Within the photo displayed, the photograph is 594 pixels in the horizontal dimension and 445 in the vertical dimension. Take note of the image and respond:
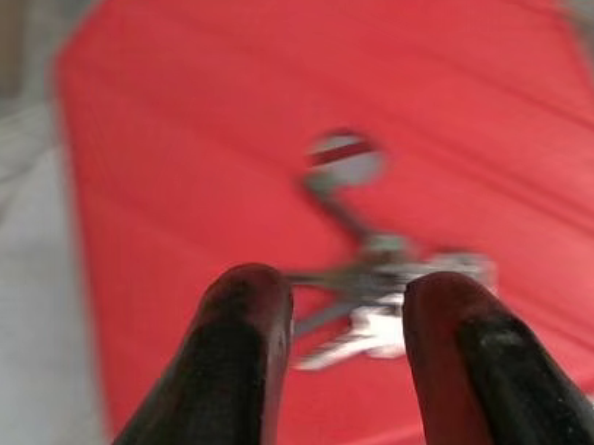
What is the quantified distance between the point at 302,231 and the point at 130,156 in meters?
0.09

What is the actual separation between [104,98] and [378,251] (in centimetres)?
16.0

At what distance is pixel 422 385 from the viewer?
8.5 centimetres

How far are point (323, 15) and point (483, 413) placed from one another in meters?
0.28

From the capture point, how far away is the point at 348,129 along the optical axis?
28.9 cm

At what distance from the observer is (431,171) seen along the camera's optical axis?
27.7 centimetres

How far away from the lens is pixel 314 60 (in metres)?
0.30

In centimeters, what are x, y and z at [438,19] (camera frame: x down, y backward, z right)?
(-10.5, -30.8, 7.4)

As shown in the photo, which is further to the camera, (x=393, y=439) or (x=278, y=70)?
(x=278, y=70)

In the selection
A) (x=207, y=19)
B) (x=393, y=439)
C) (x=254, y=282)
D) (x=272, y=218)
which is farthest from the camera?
(x=207, y=19)

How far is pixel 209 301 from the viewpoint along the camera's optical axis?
82 mm

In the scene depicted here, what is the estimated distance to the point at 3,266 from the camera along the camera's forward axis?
0.78 metres

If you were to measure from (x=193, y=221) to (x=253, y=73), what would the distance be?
83 millimetres

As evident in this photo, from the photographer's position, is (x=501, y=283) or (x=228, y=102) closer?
(x=501, y=283)

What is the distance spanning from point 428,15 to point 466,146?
0.256 feet

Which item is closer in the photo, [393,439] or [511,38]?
[393,439]

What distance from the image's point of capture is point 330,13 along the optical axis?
0.31 metres

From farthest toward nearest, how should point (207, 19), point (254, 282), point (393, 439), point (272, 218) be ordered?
point (207, 19)
point (272, 218)
point (393, 439)
point (254, 282)

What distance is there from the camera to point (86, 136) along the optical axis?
11.85 inches

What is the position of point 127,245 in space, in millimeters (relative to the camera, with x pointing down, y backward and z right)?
(11, -278, -78)

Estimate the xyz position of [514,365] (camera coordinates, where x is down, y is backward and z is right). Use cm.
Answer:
(1.6, -6.5, 2.5)

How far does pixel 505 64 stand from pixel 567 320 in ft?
0.43

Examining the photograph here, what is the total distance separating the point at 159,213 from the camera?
0.926 feet
